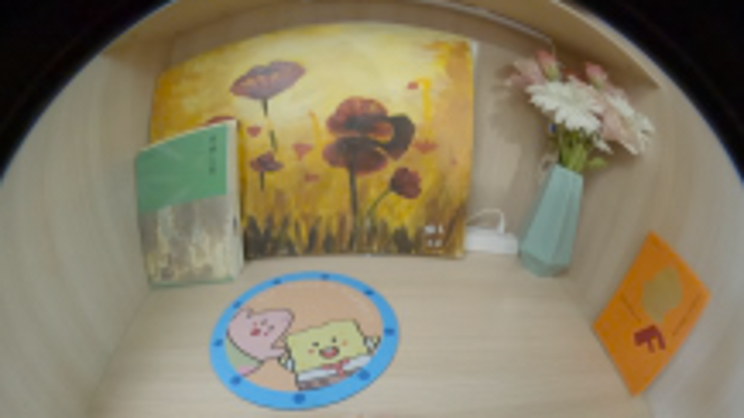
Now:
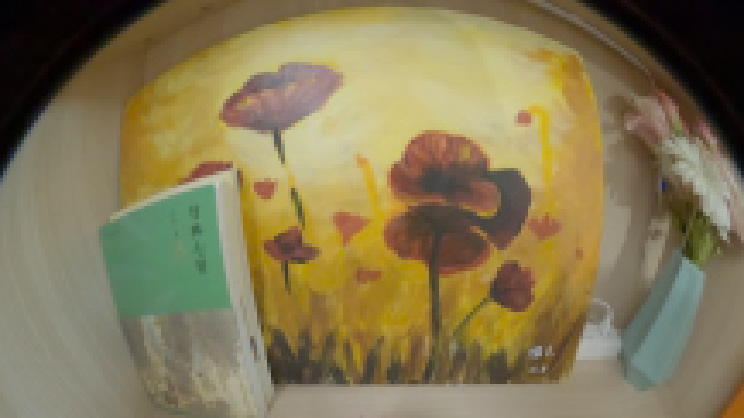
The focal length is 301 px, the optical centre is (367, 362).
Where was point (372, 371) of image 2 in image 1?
[313, 242]
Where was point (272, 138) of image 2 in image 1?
[261, 103]
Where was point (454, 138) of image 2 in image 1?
[365, 100]
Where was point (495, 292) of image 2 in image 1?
[393, 186]
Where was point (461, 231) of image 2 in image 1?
[369, 150]
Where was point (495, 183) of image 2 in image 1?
[390, 123]
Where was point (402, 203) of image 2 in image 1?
[333, 136]
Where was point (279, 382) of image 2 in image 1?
[248, 257]
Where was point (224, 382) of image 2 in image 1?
[212, 248]
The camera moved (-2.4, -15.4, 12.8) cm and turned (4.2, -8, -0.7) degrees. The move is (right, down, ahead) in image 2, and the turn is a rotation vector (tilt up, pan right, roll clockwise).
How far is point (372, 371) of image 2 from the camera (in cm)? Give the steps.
In image 1: (313, 242)
Lens distortion: too large to triangulate
Depth ≈ 30.5 cm
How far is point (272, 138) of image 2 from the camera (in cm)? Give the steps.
In image 1: (261, 103)
Lens distortion: too large to triangulate
Depth ≈ 18.5 cm
